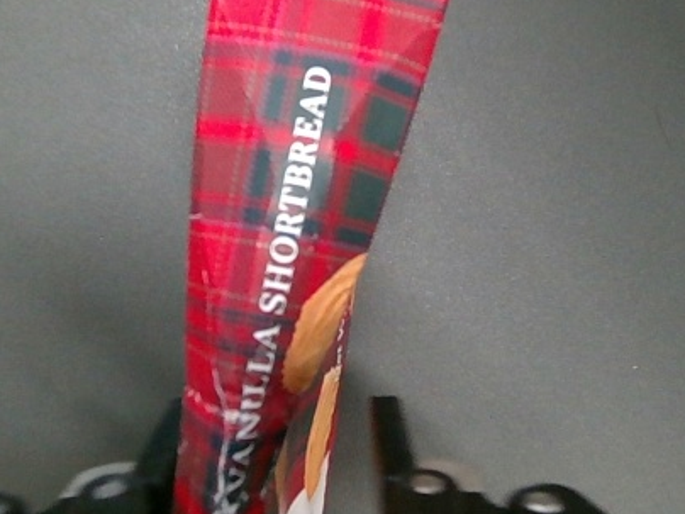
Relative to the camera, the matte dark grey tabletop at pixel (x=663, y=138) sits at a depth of 227 mm.
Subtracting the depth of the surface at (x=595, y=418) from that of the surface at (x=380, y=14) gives -145 mm.
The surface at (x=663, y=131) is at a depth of 227 mm.
